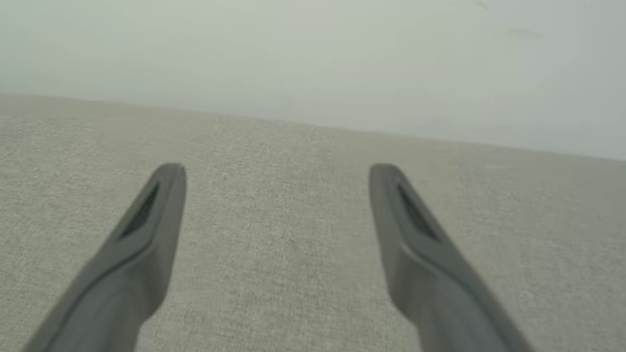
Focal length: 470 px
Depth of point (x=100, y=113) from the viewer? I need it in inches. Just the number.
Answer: 18.2
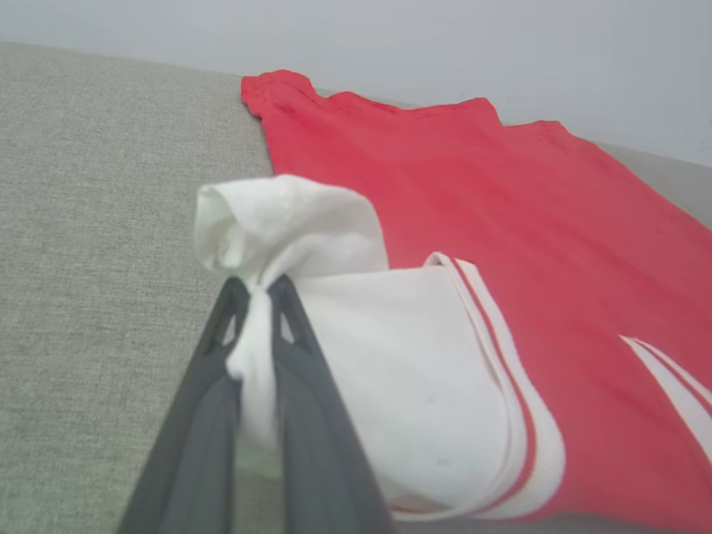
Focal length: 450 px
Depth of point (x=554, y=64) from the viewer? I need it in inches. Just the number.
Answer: 24.7
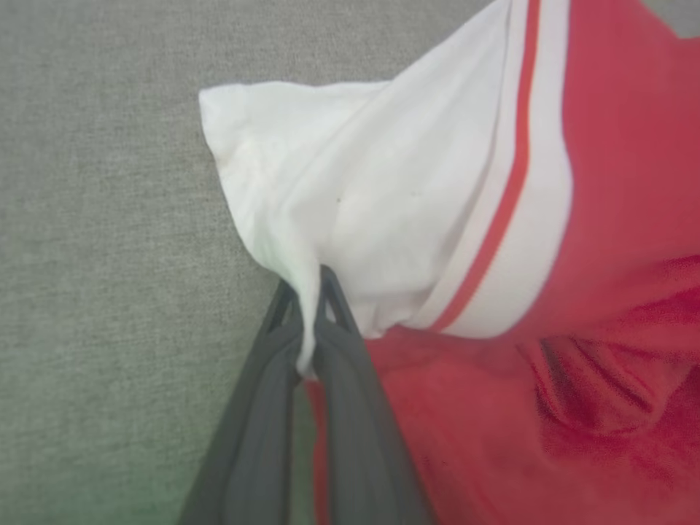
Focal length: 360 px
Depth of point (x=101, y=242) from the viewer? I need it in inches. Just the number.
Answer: 4.2
